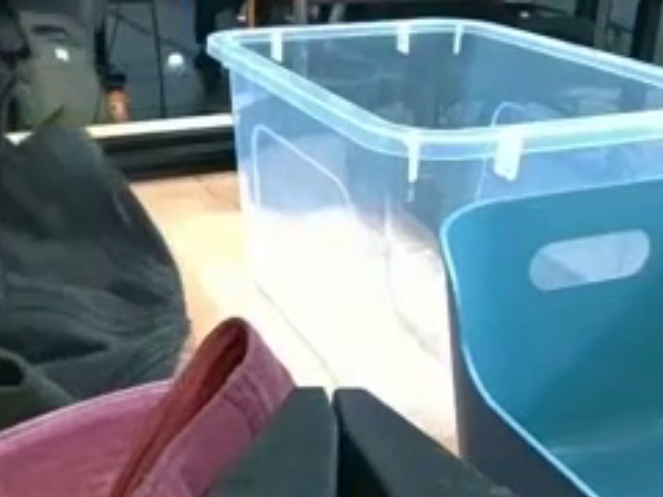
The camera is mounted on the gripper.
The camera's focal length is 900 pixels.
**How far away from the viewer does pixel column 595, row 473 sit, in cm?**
about 38.9 cm

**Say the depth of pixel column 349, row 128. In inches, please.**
about 13.5 in

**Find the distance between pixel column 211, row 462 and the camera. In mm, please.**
about 332 mm

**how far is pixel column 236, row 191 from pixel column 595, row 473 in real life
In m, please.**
about 0.411 m

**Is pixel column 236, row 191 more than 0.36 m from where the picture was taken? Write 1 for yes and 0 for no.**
1

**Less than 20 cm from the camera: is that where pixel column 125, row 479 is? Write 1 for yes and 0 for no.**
0

